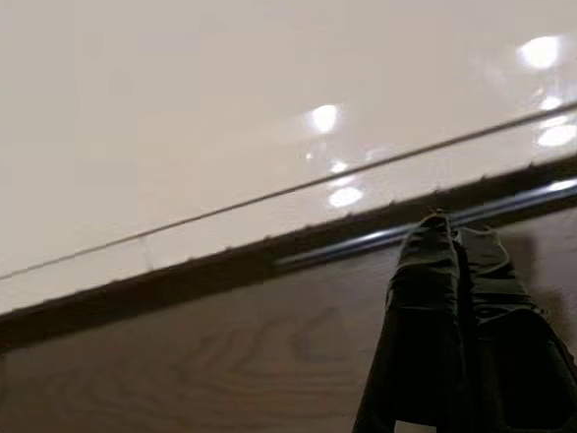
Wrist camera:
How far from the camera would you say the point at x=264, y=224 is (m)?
Estimated at 0.301 m.
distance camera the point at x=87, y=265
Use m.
Approximately 0.323 m.
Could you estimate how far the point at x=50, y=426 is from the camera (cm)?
89.9 cm from the camera.
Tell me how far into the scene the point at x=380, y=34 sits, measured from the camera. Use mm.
Maybe 281 mm.
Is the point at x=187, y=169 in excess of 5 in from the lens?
yes
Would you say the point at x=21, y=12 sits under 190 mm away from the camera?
no
